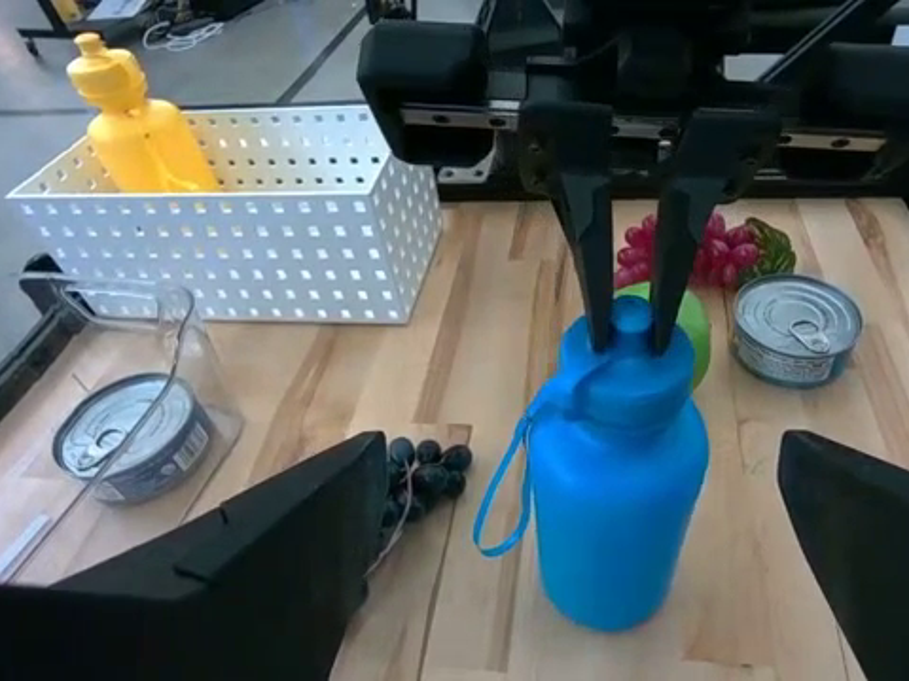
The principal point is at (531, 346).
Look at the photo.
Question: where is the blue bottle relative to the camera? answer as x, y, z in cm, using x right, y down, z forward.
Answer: (2.8, 3.0, 21.5)

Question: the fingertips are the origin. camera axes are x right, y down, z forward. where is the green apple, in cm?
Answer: (9.3, -3.8, 27.3)

